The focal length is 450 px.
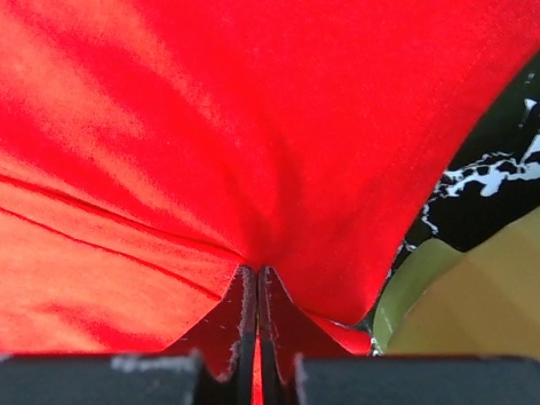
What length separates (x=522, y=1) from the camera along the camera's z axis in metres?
0.136

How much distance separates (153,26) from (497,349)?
0.423 ft

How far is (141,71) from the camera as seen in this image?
0.416 feet

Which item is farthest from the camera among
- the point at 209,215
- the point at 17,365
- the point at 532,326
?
the point at 209,215

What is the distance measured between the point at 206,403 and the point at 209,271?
0.376 ft

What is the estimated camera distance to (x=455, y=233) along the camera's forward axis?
180 millimetres

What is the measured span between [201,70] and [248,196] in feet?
0.133

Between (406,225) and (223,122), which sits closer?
(223,122)

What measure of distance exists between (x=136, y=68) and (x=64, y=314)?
9.4 cm

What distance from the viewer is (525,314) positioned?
122 mm

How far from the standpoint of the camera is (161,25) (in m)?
0.123

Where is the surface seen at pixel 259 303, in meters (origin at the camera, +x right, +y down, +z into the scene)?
(-0.003, 0.025, 0.108)

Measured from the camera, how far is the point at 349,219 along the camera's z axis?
0.153 metres

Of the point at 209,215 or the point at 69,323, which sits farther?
the point at 69,323

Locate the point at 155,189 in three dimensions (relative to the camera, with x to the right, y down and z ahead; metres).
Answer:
(-0.036, -0.004, 0.138)

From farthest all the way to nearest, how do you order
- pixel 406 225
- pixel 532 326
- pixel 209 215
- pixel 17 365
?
pixel 406 225 > pixel 209 215 > pixel 532 326 > pixel 17 365

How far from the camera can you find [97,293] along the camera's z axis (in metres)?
0.157

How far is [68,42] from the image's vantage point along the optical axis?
0.123 metres

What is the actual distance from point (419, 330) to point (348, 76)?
8.5cm

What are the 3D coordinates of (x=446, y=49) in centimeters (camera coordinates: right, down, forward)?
(5.3, -4.6, 13.6)

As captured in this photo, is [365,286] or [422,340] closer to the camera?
[422,340]

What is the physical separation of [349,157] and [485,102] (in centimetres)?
5.0

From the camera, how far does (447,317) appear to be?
0.141m
